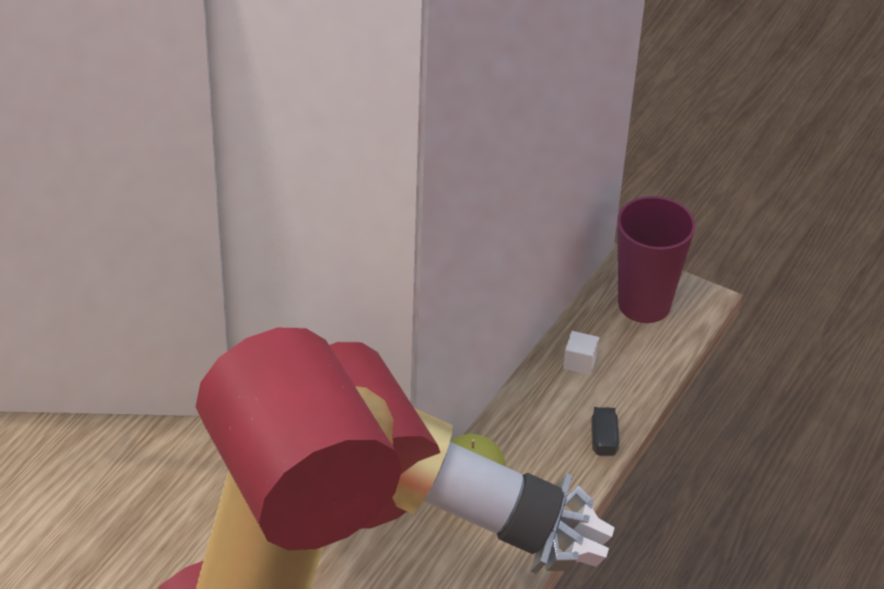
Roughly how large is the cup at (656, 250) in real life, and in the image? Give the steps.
Actual span ≈ 12.8 cm
Edge pixels: (656, 196), (656, 321)
Span in the image = 321 - 196 = 125 px
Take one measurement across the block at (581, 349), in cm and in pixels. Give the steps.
Actual span ≈ 3.7 cm
Edge pixels: (576, 371), (585, 334)
Span in the image = √((585 - 576)² + (371 - 334)²) = 38 px
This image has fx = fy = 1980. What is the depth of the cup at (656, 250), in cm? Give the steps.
Distance = focal length · actual span / span in the image = 1980 · 12.8 / 125 = 202.8 cm
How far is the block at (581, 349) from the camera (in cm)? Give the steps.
Distance = focal length · actual span / span in the image = 1980 · 3.7 / 38 = 192.8 cm
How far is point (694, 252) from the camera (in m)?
3.425
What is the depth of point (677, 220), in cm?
196.5
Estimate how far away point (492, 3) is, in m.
1.535
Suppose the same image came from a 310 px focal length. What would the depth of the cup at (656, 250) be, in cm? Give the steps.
Distance = focal length · actual span / span in the image = 310 · 12.8 / 125 = 31.7 cm
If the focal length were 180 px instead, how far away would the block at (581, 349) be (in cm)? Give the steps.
Distance = focal length · actual span / span in the image = 180 · 3.7 / 38 = 17.5 cm
